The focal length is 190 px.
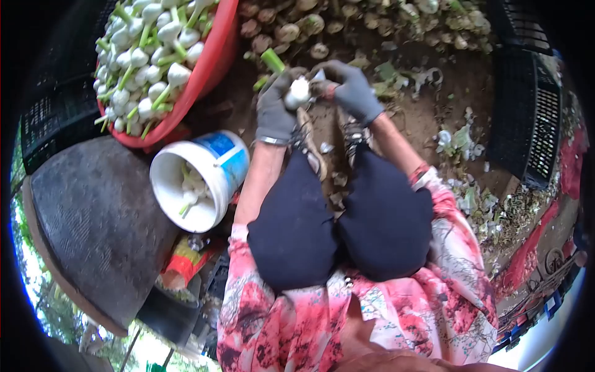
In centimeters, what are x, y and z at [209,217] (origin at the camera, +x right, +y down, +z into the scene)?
(-29.6, 7.6, 56.2)

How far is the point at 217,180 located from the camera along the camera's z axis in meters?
0.432

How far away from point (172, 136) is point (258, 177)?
474mm

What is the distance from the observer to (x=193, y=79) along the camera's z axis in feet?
0.923

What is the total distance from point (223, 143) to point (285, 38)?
345mm

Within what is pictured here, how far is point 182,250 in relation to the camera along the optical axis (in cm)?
60.9

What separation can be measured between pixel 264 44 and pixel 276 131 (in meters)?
0.295

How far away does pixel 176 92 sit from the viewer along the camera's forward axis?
1.028ft

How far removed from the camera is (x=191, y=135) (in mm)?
568

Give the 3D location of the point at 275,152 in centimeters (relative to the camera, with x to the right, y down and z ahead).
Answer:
(-4.5, -7.2, 32.2)

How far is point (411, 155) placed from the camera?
0.895ft

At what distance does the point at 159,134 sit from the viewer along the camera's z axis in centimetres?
35.0

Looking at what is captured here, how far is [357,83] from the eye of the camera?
9.84 inches

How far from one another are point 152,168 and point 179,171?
11.3cm

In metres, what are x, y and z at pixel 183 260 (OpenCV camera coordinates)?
(-0.437, 0.246, 0.580)

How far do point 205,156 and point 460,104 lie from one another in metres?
0.773

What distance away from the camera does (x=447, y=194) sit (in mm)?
256

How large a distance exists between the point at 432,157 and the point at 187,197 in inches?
32.63
